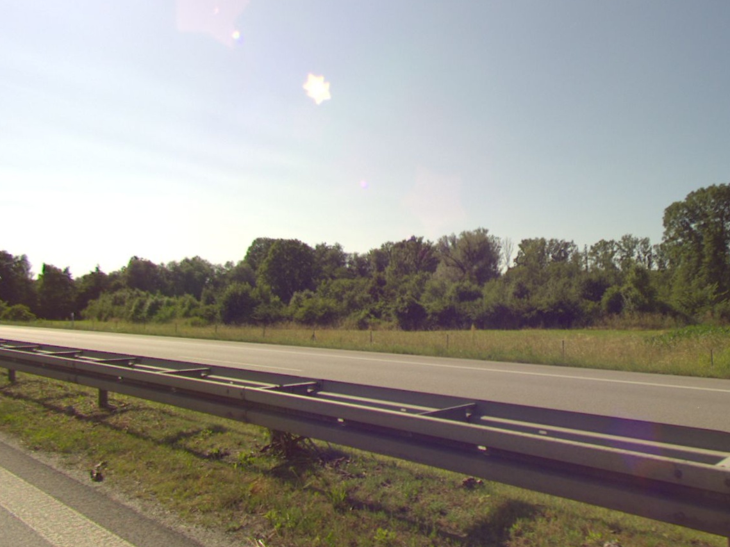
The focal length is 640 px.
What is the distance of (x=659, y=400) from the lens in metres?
9.86

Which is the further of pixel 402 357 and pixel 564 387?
pixel 402 357

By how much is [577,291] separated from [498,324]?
26.6 feet

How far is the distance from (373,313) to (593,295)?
25.2 meters

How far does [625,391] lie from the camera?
433 inches

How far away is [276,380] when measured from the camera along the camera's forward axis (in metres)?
13.1

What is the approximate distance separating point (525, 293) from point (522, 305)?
5.47m

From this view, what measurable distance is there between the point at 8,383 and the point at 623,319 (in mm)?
50862

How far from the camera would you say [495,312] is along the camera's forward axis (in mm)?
59193

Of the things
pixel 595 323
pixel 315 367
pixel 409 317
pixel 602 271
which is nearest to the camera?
pixel 315 367

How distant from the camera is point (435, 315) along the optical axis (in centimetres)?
6329

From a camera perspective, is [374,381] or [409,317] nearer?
[374,381]

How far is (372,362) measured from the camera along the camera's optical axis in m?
18.2

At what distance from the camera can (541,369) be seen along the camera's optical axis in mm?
16069

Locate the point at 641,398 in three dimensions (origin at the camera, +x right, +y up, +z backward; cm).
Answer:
(463, -203, -1017)

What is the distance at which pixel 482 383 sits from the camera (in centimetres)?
1247

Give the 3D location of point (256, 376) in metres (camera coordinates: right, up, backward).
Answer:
(-2.22, -2.11, -13.77)

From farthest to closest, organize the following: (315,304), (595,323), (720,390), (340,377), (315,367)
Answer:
(315,304) → (595,323) → (315,367) → (340,377) → (720,390)

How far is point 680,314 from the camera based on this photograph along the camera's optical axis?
52519 mm

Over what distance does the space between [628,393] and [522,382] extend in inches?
96.5

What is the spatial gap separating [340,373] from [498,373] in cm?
373

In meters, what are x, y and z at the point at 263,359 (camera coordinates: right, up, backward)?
(-2.82, -2.42, -18.84)

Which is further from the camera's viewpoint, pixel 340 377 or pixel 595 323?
pixel 595 323
